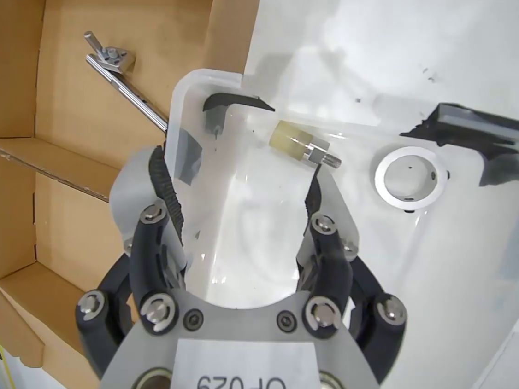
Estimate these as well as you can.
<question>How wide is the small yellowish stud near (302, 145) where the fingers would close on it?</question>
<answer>0.023 metres</answer>
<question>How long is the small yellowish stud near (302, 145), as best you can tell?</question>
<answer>0.062 metres</answer>
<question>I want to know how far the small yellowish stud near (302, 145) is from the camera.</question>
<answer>0.180 metres</answer>
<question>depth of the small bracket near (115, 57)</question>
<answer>0.238 metres</answer>
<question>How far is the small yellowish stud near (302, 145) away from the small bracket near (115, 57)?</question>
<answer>0.223 metres</answer>
